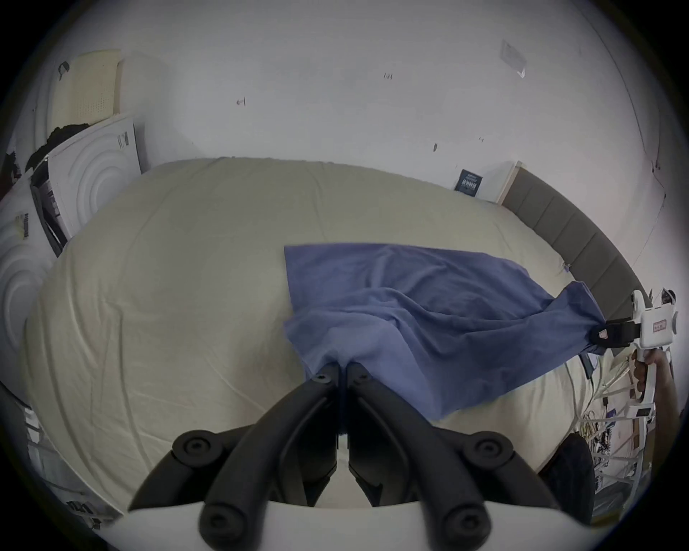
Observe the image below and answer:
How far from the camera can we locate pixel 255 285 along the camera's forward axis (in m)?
0.296

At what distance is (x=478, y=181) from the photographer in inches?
39.26

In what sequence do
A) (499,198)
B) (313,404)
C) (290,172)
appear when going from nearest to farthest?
1. (313,404)
2. (290,172)
3. (499,198)

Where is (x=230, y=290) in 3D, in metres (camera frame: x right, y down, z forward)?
(-0.174, 0.021, 0.280)

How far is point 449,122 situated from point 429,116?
121 millimetres

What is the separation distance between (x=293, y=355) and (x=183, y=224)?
1.286 ft

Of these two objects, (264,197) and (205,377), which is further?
(264,197)

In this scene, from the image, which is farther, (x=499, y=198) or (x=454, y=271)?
(x=499, y=198)

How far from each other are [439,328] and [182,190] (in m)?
0.753

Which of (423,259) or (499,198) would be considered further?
(499,198)

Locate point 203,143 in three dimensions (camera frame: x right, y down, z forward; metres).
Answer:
(-0.715, -0.673, 0.720)

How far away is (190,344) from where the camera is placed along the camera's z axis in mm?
210

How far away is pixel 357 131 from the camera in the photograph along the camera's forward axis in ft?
2.621

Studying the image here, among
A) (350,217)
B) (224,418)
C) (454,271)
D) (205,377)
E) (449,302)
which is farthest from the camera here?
(350,217)

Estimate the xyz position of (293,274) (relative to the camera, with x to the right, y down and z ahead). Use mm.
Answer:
(-82, -2, 318)

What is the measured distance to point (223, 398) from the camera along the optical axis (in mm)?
181

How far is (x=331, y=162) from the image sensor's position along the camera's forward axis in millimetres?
894

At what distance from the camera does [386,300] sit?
0.961 ft

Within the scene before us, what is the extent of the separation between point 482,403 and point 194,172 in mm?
1034

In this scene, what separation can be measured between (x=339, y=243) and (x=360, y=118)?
0.759m

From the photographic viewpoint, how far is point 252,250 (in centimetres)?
34.4

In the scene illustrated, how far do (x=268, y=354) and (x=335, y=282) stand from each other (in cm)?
14.6

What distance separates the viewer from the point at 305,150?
0.844 m
